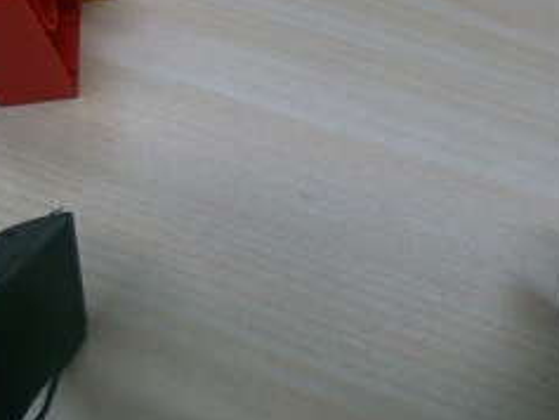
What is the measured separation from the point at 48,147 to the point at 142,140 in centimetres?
2.1

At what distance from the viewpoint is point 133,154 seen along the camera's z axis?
0.114 metres

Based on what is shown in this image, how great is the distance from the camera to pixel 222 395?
92 millimetres

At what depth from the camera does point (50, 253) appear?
7.3cm

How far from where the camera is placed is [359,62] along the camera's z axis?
12.6cm

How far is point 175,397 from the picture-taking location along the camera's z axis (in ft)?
0.302

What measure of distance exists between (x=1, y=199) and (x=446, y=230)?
9.5 cm

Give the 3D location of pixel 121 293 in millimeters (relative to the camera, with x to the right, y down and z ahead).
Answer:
(-31, 16, 100)

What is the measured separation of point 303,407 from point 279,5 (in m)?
0.099

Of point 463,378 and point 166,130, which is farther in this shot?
point 166,130

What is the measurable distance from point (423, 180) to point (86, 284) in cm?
7.3

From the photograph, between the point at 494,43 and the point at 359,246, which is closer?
the point at 359,246

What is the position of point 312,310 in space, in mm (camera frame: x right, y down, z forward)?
(6, 19, 99)

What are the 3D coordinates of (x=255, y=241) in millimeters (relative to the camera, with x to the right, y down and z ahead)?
(-5, 6, 105)

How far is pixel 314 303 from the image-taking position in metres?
0.100

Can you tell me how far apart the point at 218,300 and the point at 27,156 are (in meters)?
0.055

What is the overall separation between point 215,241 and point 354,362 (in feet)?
0.118

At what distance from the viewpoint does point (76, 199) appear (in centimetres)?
10.9

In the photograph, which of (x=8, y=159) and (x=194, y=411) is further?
(x=8, y=159)

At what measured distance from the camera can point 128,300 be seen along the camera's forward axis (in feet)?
0.328

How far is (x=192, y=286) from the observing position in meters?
0.101
